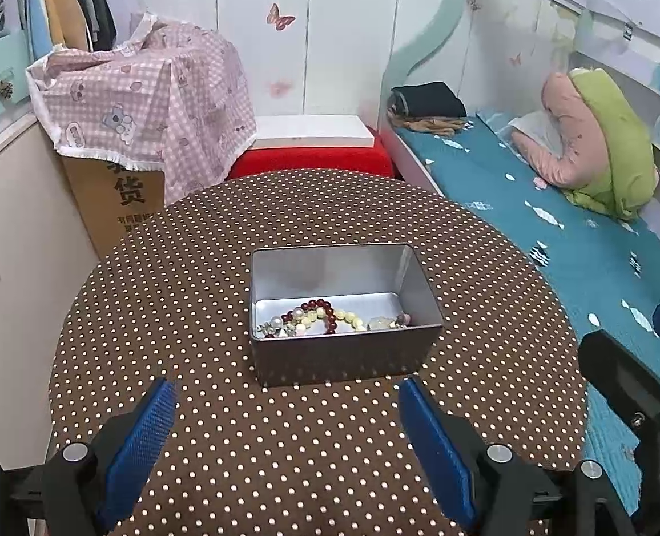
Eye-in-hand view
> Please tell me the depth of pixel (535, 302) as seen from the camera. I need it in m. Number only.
0.368
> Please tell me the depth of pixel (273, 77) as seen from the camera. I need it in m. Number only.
1.464
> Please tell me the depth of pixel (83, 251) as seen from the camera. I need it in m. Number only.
1.015
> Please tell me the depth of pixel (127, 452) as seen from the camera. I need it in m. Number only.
0.068
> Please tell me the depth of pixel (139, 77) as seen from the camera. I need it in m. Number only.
0.720
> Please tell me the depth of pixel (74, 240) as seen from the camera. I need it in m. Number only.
0.957
